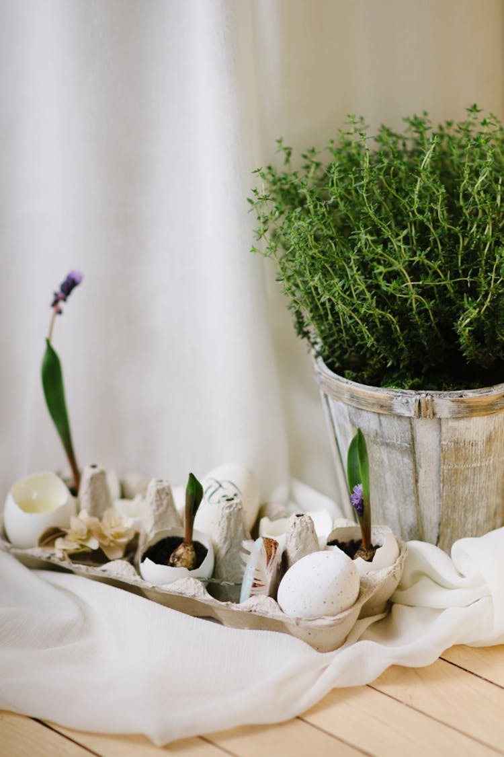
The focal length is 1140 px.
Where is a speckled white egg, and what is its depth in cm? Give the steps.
Location: (319, 585)
Edges: (278, 601), (357, 570)
Apparent span = sqrt((357 - 278)^2 + (601 - 570)^2) = 85 px
Physical span ≈ 5.7 cm
Depth = focal length * physical span / apparent span = 1140 * 5.7 / 85 = 76.4 cm
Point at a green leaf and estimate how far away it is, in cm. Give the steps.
Location: (362, 478)
Edges: (357, 428), (366, 545)
Apparent span = sqrt((366 - 357)^2 + (545 - 428)^2) = 117 px
Physical span ≈ 8.2 cm
Depth = focal length * physical span / apparent span = 1140 * 8.2 / 117 = 79.9 cm
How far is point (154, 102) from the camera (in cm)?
91.0
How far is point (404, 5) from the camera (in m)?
0.894
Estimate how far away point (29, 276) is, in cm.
96.5
